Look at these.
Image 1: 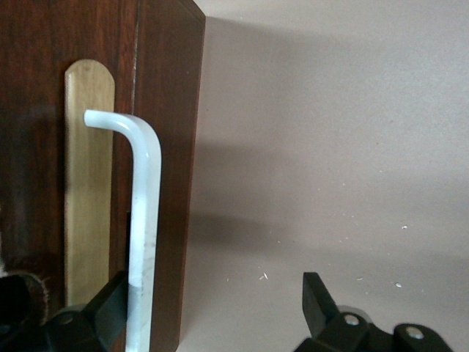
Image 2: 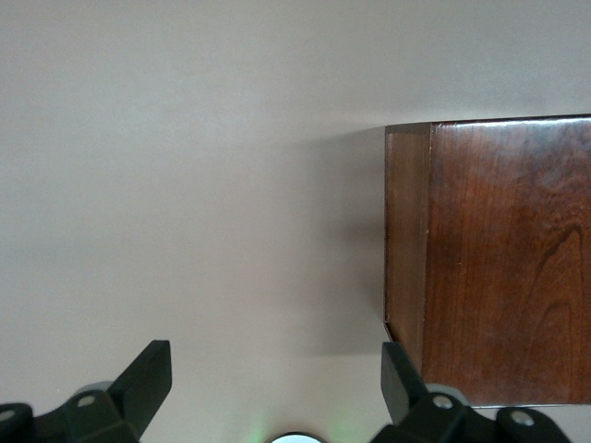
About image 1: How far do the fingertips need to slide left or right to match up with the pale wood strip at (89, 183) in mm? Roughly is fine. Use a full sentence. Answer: The left/right displacement of the pale wood strip at (89, 183) relative to the tool tip is 60mm left.
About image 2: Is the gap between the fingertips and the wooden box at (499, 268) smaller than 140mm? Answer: no
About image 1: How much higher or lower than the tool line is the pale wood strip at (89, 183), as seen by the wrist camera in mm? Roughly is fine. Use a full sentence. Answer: To line the gripper up with the pale wood strip at (89, 183) in its own frame, it must move 62mm up.
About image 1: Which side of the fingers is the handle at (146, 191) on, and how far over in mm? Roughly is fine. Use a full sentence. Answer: Measured sideways from the fingers, the position of the handle at (146, 191) is 28mm left.
